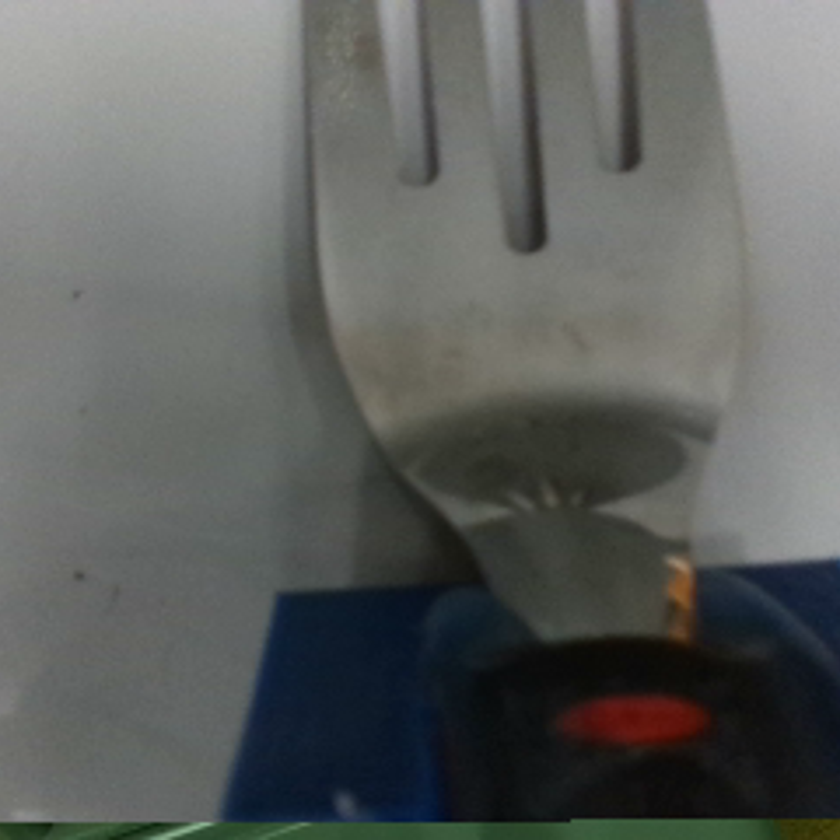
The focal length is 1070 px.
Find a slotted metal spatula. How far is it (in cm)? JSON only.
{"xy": [537, 348], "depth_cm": 10.0}
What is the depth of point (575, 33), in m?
0.108
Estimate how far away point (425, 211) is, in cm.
10.3
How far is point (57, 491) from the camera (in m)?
0.106
